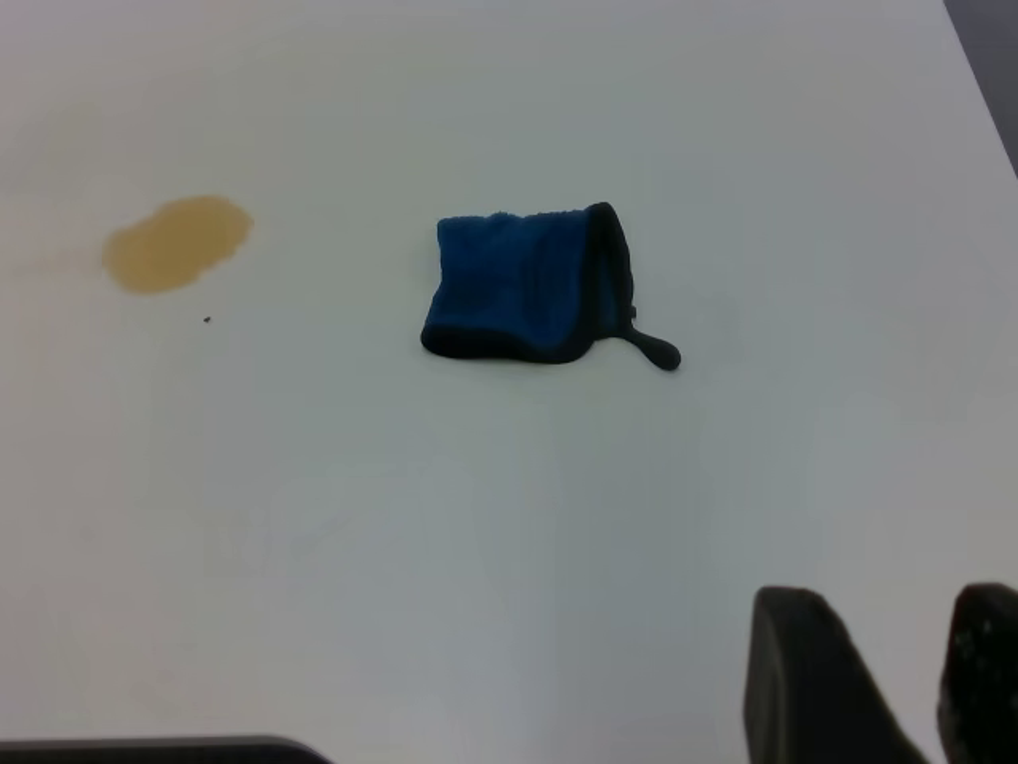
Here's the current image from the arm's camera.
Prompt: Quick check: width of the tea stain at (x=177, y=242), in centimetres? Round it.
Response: Approximately 9 centimetres.

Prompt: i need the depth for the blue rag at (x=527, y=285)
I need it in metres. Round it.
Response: It's about 0.58 metres away.

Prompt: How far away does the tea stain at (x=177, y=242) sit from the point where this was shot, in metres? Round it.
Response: I'd say 0.62 metres.

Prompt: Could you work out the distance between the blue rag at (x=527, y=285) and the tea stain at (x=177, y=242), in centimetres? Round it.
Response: approx 23 centimetres

